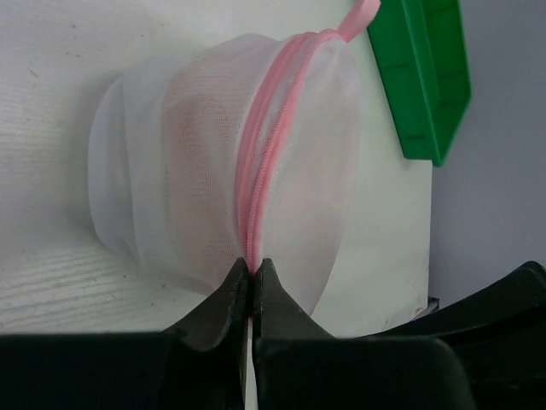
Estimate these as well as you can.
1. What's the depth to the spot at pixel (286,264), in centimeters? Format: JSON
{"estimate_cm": 18.8}
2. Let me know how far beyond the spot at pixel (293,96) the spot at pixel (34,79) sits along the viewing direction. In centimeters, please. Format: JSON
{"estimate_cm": 6.0}
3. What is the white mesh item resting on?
The white mesh item is resting on a pale tabletop.
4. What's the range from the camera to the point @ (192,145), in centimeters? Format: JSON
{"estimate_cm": 15.2}
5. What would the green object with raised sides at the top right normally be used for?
Holding or storing small items
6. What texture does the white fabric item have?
A fine, see-through mesh
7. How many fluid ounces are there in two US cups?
There are 16 US fluid ounces in two US cups.
